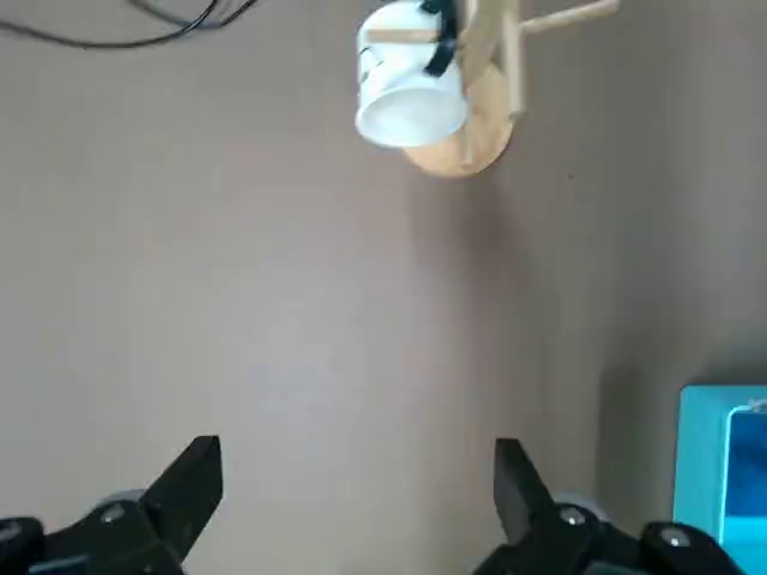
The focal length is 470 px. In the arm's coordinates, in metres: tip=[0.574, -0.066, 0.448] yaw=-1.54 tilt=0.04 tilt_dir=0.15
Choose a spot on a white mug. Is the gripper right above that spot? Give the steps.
White mug: pixel (411, 108)
Where the gripper would land: (386, 303)
Gap right in the image ≈ 0.027 m
Gap up in the image ≈ 0.186 m
Image right, in the arm's axes = (cos(yaw), sin(yaw)) = (cos(-1.54), sin(-1.54)) = (0.031, -1.000)
Image up, in the arm's axes = (-sin(yaw), cos(yaw)) = (1.000, 0.031)
Move = gap right × image right + gap up × image up = 0.027 × (0.031, -1.000) + 0.186 × (1.000, 0.031) = (0.187, -0.021) m
Goal = tip + move = (0.574, -0.066) + (0.187, -0.021) = (0.761, -0.087) m
Length of the move = √(0.187² + (-0.021)²) = 0.188 m
Lined up (within 0.02 m)? 0.188 ≥ 0.02, so no
